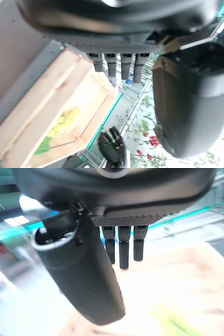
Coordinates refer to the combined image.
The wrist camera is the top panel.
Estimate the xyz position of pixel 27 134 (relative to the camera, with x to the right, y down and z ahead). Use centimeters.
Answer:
(-21.7, 13.1, 29.2)

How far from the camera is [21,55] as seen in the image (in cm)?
33.3

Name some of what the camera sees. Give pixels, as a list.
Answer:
- green grapes (65,117)
- crate (51,87)

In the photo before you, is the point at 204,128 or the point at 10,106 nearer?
the point at 204,128

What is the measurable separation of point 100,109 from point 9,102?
438mm

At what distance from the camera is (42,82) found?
1.112 feet

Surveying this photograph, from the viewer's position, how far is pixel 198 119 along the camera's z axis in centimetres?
6.2

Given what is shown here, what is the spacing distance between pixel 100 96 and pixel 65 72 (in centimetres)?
39.2

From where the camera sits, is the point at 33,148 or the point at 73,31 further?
the point at 33,148

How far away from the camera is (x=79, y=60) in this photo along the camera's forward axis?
1.127 ft

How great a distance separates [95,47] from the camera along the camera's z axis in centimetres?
7.4

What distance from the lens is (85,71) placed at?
0.325 metres

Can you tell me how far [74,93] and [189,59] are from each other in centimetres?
29.5

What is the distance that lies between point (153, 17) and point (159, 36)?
15 millimetres

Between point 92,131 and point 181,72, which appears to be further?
point 92,131

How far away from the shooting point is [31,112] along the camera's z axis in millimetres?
311

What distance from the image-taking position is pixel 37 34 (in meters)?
0.353

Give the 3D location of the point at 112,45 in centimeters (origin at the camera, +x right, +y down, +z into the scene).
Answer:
(0.1, -2.4, 7.0)
